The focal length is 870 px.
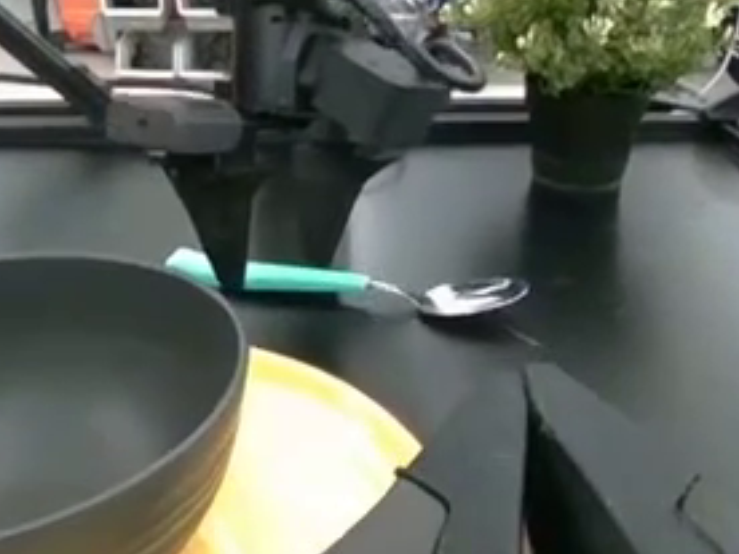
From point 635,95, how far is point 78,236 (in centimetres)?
35.1

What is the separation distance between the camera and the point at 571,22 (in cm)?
49.8

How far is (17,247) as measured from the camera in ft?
1.675

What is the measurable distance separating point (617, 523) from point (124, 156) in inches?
24.51

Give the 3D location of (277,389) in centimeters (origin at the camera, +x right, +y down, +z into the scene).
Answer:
(-3.8, 4.6, 36.5)

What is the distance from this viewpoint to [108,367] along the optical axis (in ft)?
1.059

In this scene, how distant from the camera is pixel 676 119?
710 mm

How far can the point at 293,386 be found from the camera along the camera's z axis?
36.4cm

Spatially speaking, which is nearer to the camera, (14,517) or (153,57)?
(14,517)

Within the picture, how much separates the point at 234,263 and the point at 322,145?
0.075m

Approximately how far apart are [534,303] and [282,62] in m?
0.180

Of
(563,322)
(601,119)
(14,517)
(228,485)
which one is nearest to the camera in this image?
(14,517)

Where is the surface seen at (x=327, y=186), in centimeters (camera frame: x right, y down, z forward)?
(-2.0, -4.6, 43.9)

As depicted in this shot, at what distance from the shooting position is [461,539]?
0.063m

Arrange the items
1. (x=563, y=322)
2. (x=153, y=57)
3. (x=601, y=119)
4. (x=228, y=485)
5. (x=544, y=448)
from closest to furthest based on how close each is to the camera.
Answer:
1. (x=544, y=448)
2. (x=228, y=485)
3. (x=563, y=322)
4. (x=601, y=119)
5. (x=153, y=57)

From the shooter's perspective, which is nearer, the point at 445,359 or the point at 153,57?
the point at 445,359

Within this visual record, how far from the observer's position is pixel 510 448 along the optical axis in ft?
0.262

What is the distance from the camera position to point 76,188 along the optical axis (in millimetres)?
590

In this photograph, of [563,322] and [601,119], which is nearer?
[563,322]

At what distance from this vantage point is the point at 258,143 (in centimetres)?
41.3

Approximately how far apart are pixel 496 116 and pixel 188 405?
461 mm

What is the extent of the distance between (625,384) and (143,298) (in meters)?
0.217

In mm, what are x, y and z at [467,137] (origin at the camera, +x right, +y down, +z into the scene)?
(79, -112, 689)
